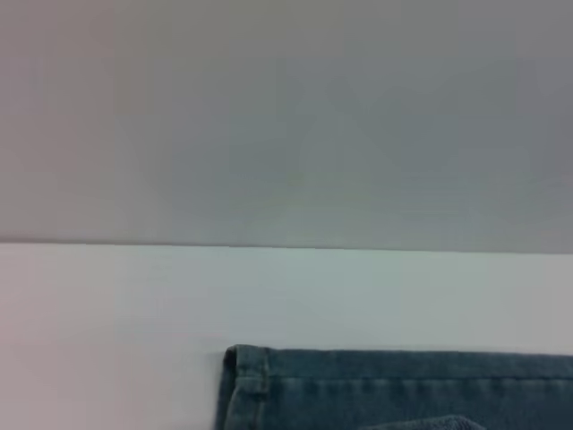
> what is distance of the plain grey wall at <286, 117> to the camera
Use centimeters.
34.1 cm
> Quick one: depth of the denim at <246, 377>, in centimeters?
31.4 cm
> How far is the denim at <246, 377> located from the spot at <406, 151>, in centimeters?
17.9 cm
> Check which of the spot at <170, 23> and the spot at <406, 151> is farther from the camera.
The spot at <406, 151>
